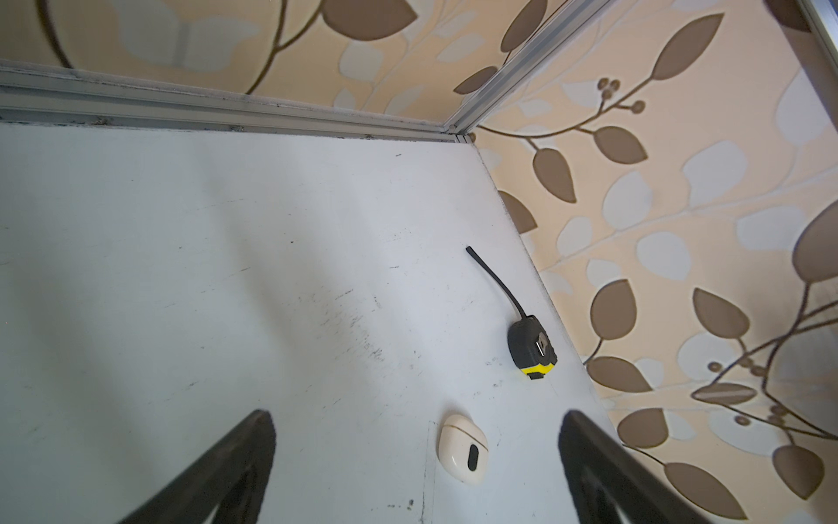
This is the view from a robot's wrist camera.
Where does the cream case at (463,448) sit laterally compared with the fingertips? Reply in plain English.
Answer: Measured left/right from the fingertips, the cream case at (463,448) sits 4.1 cm to the right.
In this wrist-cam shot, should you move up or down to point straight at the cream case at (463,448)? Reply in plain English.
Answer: The gripper, to aim squarely at the cream case at (463,448), must move in the image down.
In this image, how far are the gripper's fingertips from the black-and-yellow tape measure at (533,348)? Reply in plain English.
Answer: The distance separating the black-and-yellow tape measure at (533,348) from the fingertips is 33.0 cm.
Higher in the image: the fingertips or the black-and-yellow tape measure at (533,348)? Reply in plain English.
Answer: The black-and-yellow tape measure at (533,348) is higher in the image.
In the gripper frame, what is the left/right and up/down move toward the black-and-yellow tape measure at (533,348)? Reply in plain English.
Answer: The alignment correction needed for the black-and-yellow tape measure at (533,348) in the gripper's frame is 15.1 cm to the right and 18.0 cm down.
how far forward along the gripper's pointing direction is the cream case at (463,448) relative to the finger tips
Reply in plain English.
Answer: Only counting the approach direction, the cream case at (463,448) is forward of the fingertip plane by 10.0 cm.
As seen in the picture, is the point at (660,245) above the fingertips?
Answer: Yes.
